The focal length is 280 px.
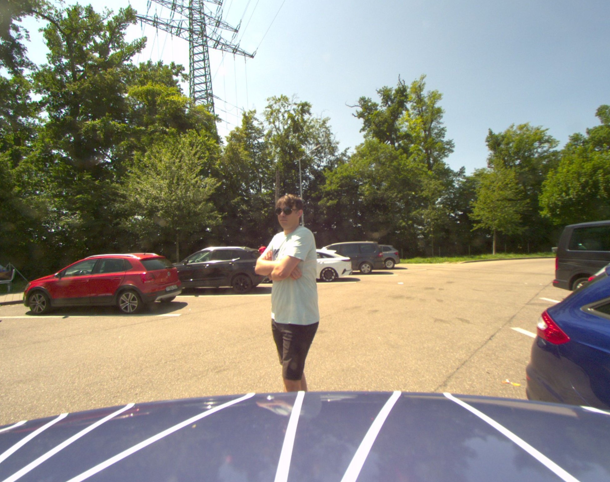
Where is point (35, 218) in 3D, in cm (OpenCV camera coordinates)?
(-1230, -102, 1288)

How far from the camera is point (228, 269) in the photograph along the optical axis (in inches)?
371

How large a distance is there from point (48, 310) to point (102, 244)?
15.8 meters

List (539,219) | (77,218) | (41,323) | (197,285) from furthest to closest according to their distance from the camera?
(539,219)
(77,218)
(197,285)
(41,323)

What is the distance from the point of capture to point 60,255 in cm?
1904

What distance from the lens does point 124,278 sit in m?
6.82

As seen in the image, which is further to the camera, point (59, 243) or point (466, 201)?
point (466, 201)

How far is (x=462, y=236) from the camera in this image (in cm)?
3453

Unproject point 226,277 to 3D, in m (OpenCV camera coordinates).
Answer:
(-2.58, 1.23, 9.39)

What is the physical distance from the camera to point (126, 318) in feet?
22.0

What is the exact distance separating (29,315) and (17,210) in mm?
8164

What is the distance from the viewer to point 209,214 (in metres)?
18.2

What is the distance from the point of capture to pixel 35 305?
6.97 metres

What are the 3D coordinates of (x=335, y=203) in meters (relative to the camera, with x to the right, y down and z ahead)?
(2.78, -3.33, 25.61)

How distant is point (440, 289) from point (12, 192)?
58.5ft

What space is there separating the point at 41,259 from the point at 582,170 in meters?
42.3

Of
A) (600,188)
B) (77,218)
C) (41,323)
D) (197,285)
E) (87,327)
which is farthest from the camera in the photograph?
(600,188)

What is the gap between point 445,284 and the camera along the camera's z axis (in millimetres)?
11124

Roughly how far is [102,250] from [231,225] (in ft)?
29.9

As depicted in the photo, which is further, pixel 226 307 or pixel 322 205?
pixel 322 205

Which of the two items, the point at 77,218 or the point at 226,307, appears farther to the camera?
the point at 77,218

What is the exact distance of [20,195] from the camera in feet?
41.3

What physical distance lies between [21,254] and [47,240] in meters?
6.41
